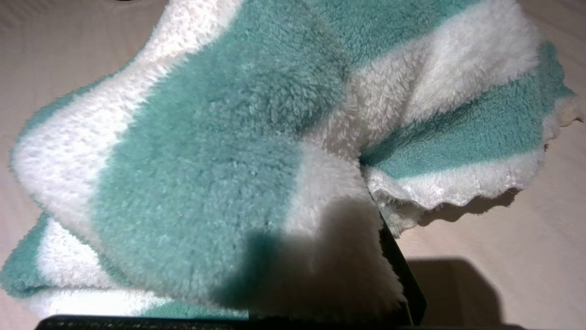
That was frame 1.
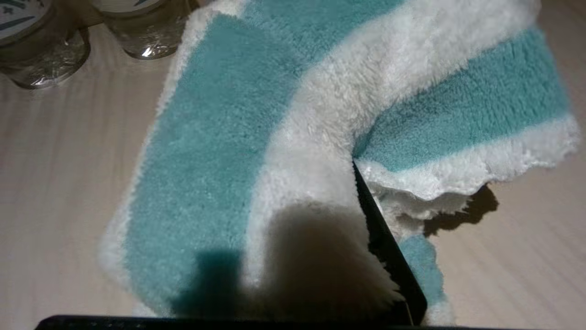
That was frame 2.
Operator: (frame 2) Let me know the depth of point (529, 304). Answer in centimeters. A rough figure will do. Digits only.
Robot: 12
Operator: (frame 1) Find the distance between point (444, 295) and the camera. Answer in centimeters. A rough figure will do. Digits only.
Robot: 12
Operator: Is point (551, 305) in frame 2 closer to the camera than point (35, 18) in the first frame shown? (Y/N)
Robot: Y.
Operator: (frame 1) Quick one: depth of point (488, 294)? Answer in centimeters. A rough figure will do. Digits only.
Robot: 12
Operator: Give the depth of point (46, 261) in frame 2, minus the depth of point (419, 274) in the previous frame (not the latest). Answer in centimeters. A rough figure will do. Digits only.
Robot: 3
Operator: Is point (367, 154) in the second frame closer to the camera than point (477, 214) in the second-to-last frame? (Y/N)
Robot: Y.
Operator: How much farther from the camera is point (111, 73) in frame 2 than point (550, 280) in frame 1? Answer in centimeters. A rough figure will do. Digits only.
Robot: 11
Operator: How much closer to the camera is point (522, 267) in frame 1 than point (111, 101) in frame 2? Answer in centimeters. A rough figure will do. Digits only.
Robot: 9
